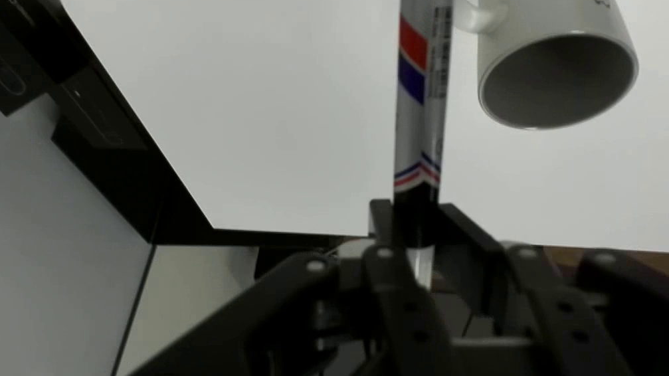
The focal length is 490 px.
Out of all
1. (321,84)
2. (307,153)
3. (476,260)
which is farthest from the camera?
(307,153)

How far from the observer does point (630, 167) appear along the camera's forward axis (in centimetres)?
55.8

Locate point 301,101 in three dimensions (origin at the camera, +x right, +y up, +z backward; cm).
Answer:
(-3.4, 9.1, -50.8)

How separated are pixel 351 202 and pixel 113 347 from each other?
3.112 ft

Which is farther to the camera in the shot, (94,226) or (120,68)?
(94,226)

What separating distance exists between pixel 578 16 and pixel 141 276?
1383mm

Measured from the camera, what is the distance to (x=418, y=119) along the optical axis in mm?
151

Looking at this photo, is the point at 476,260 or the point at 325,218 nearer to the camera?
the point at 476,260

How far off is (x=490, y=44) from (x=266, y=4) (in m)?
0.204

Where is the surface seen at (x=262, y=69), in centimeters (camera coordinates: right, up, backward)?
(-7.0, 11.5, -47.1)

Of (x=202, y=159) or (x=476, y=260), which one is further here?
(x=202, y=159)

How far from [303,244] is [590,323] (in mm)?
1060

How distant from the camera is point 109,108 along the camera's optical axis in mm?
736

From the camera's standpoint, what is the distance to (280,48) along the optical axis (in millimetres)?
443

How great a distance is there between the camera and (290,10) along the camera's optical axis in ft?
1.324

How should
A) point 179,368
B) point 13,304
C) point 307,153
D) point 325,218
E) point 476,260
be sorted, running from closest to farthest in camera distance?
point 179,368 < point 476,260 < point 307,153 < point 325,218 < point 13,304

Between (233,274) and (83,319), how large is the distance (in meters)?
1.004

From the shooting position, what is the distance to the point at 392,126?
0.529 m

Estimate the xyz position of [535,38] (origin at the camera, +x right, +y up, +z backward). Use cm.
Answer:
(10.5, 7.8, -25.3)

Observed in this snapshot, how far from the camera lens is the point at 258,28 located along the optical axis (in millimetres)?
425

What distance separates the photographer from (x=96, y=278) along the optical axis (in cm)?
118.0

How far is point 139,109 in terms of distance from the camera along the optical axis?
548 millimetres

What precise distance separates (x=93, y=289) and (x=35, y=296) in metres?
0.203
